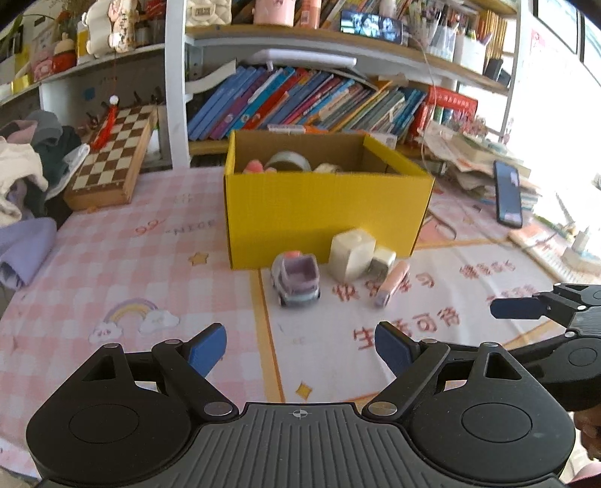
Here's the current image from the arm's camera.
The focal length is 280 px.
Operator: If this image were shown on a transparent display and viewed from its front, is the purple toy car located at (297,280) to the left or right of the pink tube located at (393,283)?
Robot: left
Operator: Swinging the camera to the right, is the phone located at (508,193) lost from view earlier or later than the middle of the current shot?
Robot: later
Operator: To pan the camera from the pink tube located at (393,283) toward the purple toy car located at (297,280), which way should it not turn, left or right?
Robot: right
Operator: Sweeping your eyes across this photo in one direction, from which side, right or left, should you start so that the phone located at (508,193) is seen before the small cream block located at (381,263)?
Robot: right
